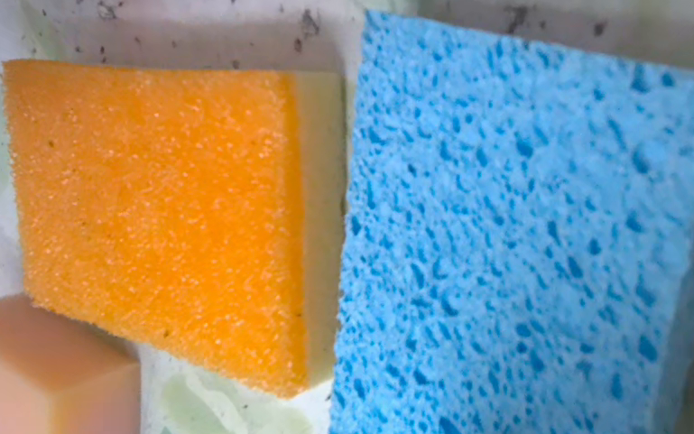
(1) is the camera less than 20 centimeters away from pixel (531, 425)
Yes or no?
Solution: yes
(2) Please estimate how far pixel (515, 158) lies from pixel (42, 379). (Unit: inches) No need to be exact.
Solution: 7 inches
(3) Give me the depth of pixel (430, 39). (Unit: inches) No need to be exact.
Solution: 4 inches
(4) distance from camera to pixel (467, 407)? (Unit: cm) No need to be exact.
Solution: 11 centimeters
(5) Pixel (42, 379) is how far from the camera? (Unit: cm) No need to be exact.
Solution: 21 centimeters
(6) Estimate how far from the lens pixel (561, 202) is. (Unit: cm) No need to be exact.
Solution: 9 centimeters
